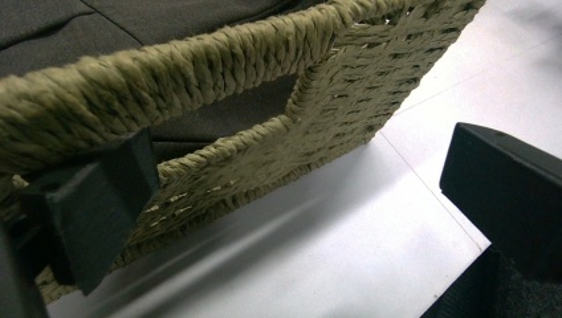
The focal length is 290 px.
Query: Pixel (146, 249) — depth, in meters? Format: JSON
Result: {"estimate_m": 0.133}
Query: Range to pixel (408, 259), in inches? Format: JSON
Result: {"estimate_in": 6.6}
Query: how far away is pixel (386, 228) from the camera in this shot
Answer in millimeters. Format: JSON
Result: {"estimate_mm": 174}
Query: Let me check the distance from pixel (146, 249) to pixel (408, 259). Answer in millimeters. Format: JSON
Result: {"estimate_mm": 142}
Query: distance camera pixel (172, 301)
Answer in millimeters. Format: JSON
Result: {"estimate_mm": 131}
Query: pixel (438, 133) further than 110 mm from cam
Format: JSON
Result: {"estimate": true}
